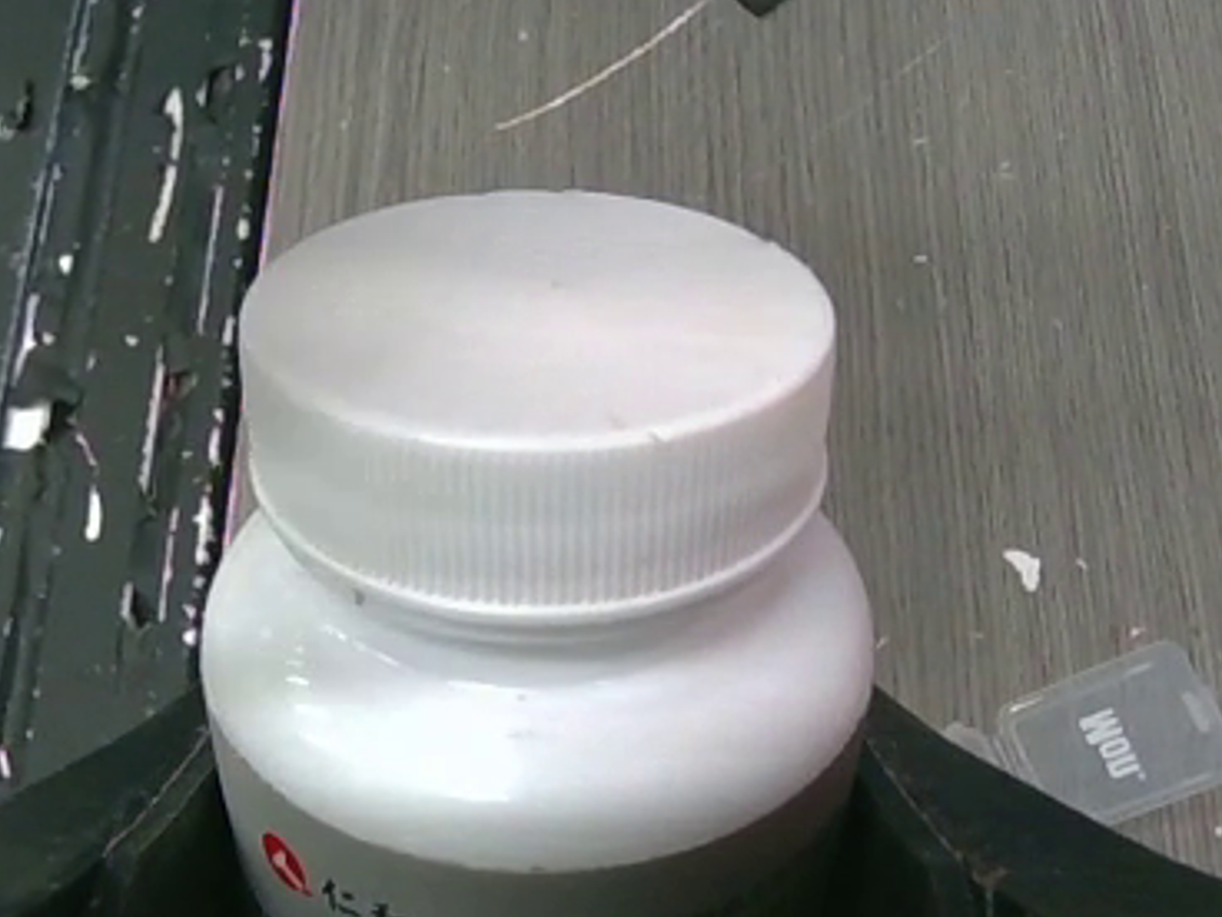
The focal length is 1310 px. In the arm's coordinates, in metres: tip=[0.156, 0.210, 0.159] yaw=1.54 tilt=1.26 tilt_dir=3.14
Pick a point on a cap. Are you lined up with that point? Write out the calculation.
Cap: pixel (536, 407)
Spot straight below the gripper: (540, 662)
Offset right in the picture ≈ 0.006 m
Offset up in the picture ≈ -0.005 m, ignoring height (the point only appears above the landing spot because of the viewpoint)
Picture right, in the arm's axes = (cos(yaw), sin(yaw)) = (cos(1.54), sin(1.54)) = (0.031, 1.000)
Picture up, in the arm's axes = (-sin(yaw), cos(yaw)) = (-1.000, 0.031)
Move = offset right × picture right + offset up × picture up = 0.006 × (0.031, 1.000) + (-0.005) × (-1.000, 0.031) = (0.005, 0.006) m
Target = tip + move = (0.156, 0.210) + (0.005, 0.006) = (0.161, 0.216) m
Length of the move = √(0.005² + 0.006²) = 0.008 m
Lined up (within 0.02 m)? 0.008 < 0.02, so yes
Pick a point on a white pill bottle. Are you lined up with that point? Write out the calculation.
White pill bottle: pixel (536, 639)
Spot straight below the gripper: (540, 662)
Offset right in the picture ≈ 0.006 m
Offset up in the picture ≈ -0.017 m
Picture right, in the arm's axes = (cos(yaw), sin(yaw)) = (cos(1.54), sin(1.54)) = (0.031, 1.000)
Picture up, in the arm's axes = (-sin(yaw), cos(yaw)) = (-1.000, 0.031)
Move = offset right × picture right + offset up × picture up = 0.006 × (0.031, 1.000) + (-0.017) × (-1.000, 0.031) = (0.017, 0.005) m
Target = tip + move = (0.156, 0.210) + (0.017, 0.005) = (0.173, 0.215) m
Length of the move = √(0.017² + 0.005²) = 0.018 m
Lined up (within 0.02 m)? 0.018 < 0.02, so yes
